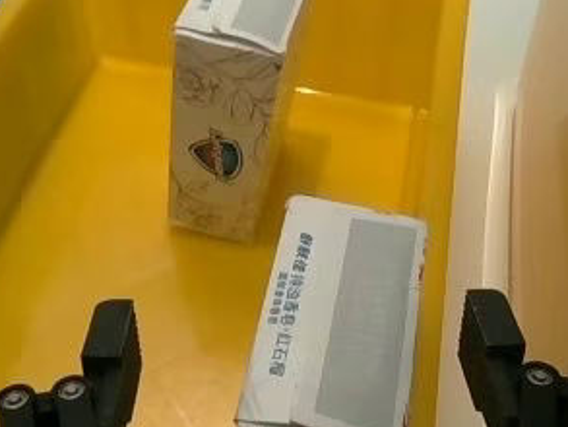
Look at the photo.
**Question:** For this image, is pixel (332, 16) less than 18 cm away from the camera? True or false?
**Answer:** false

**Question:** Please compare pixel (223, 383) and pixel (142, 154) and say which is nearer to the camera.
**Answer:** pixel (223, 383)

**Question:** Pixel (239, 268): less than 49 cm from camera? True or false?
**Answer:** true

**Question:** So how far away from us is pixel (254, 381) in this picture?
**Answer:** 15.0 cm

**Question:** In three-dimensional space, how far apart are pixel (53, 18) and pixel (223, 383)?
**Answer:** 16.1 cm

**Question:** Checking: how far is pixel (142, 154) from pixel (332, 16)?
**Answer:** 9.8 cm

